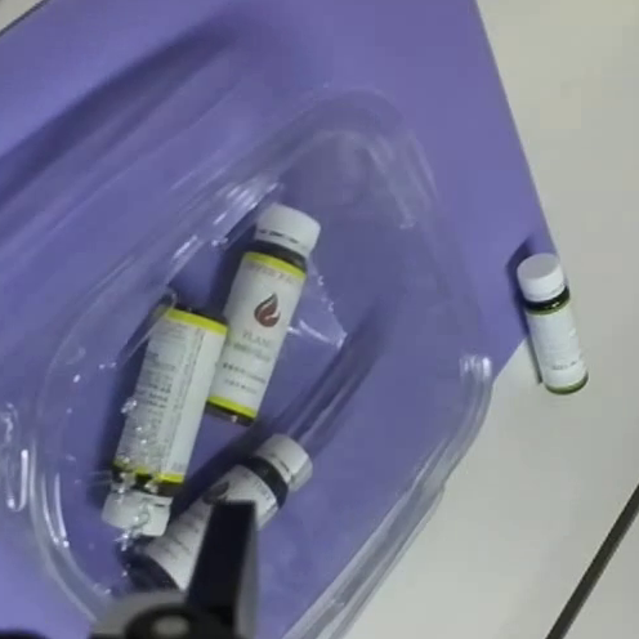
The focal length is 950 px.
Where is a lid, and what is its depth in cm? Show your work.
Location: (285, 226)
Endpoints: (257, 217), (318, 239)
Size in the image = √((318 − 257)² + (239 − 217)²) = 65 px
Actual size ≈ 2.3 cm
Distance from the camera = focal length × actual size ÷ size in the image = 950 × 2.3 ÷ 65 = 33.6 cm
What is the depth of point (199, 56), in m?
0.326
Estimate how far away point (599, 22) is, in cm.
49.1
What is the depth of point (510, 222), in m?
0.471
